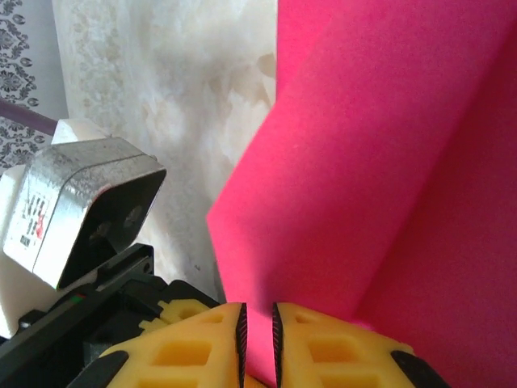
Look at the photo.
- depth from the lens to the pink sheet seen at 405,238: 7.9 centimetres
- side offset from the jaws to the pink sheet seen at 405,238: 3.6 centimetres to the right
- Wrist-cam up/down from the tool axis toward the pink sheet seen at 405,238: up
